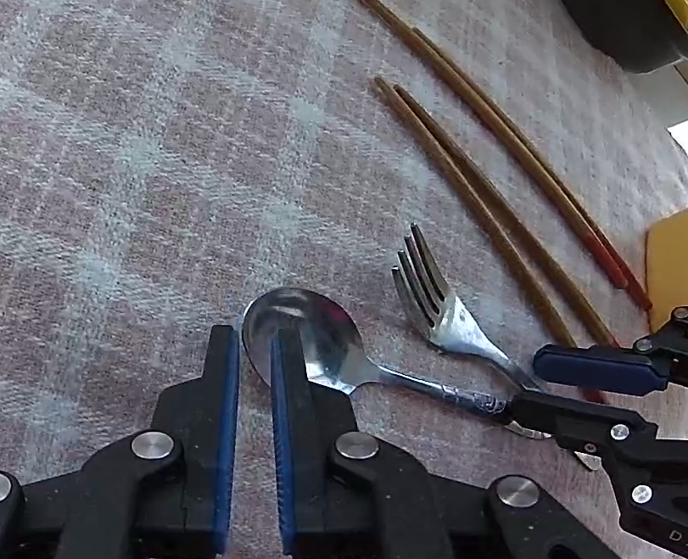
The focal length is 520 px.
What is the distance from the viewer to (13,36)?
0.122m

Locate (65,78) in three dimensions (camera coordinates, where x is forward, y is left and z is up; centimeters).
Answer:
(13.0, 8.1, 5.9)

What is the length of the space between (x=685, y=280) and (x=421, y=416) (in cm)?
21.3

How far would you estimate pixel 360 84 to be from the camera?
0.193 m

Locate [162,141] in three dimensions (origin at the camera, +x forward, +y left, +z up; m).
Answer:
(0.145, 0.054, 0.041)

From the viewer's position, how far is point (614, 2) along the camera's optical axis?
29.9 centimetres

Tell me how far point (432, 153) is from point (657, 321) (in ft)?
0.670

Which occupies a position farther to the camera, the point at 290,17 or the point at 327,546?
the point at 290,17

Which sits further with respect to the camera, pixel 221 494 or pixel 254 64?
pixel 254 64

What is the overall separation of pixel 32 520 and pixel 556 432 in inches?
7.03

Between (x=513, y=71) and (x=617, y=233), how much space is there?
117 millimetres

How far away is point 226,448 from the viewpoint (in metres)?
0.083

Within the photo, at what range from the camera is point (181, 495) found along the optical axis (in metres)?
0.074

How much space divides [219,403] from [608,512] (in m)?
0.257

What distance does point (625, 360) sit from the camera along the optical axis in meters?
0.192

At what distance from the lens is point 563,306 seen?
0.240 meters

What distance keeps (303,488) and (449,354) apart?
123mm

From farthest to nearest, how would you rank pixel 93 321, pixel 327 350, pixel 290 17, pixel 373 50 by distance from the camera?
pixel 373 50 > pixel 290 17 > pixel 327 350 > pixel 93 321

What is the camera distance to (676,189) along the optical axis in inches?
14.63

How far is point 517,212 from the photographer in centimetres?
23.1

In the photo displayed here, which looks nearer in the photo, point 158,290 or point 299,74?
point 158,290

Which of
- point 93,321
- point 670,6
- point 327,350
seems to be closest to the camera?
point 93,321

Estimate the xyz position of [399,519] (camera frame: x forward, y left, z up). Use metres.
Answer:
(0.070, -0.009, -0.035)
